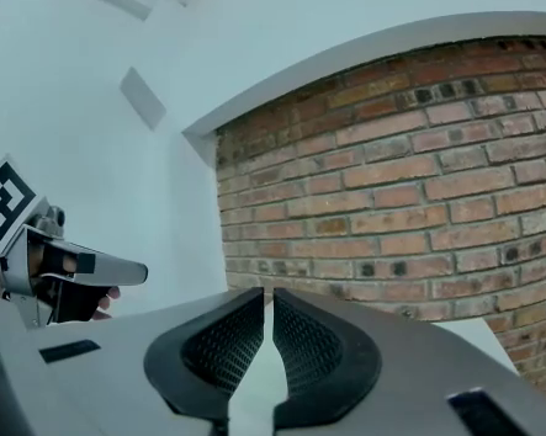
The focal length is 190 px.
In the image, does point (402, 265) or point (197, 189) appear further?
point (197, 189)

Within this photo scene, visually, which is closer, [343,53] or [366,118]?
[343,53]

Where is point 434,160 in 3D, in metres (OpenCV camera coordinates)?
(0.372, -0.121, 0.333)

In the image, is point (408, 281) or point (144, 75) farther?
point (144, 75)

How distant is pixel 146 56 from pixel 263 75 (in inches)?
24.46

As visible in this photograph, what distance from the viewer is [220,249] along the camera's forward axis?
69.9 cm

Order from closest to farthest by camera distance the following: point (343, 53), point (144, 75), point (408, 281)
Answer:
point (343, 53)
point (408, 281)
point (144, 75)

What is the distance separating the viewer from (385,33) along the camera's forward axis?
0.241 meters

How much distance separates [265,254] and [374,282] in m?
0.325

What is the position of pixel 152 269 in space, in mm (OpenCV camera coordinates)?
(-364, 163, 508)

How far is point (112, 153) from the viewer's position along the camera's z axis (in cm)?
50.6

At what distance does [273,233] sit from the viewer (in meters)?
0.578

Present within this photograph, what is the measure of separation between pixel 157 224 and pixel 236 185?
0.971 feet

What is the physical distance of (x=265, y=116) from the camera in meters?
0.568

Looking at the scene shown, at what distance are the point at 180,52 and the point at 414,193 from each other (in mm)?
914

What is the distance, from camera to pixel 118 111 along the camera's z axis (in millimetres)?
507

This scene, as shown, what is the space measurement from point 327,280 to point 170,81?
35.18 inches

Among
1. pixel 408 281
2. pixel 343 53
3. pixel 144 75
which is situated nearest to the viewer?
pixel 343 53

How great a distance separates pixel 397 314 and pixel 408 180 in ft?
1.081

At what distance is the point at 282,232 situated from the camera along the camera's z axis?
0.559 meters

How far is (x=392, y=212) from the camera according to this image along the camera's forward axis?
0.396 meters

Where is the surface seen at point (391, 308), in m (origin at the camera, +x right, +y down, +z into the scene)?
(0.290, 0.232, 0.402)

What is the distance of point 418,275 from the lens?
1.206 ft
